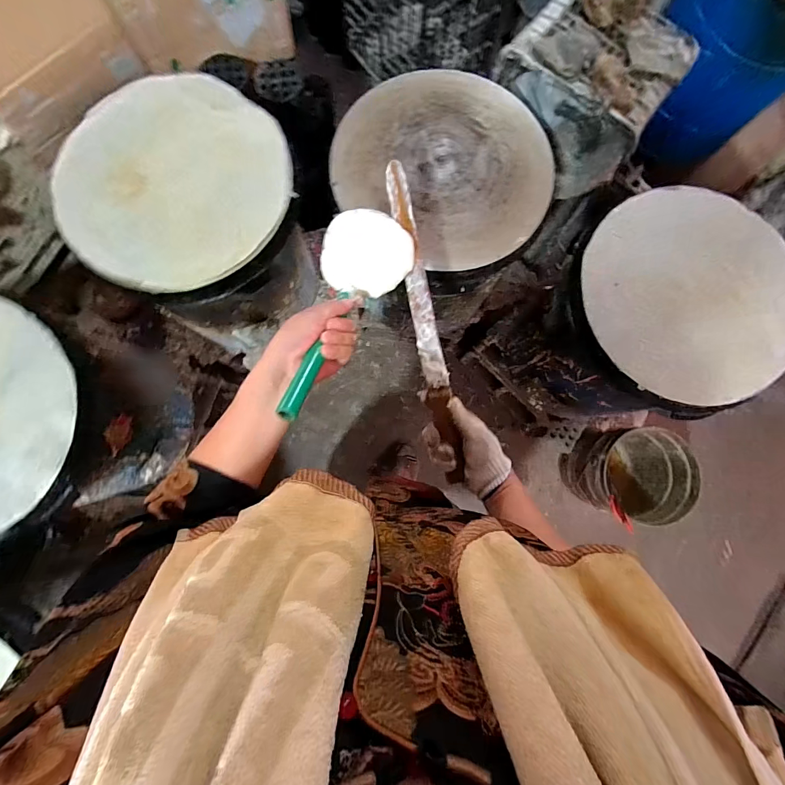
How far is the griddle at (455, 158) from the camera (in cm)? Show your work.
Endpoints: (329, 170), (555, 170)
True size ≈ 40.0 cm
Size in the image = 555 - 329 = 226 px
Focal length ≈ 380 px
Distance from the camera = focal length * true size / size in the image = 380 * 40.0 / 226 = 67.3 cm
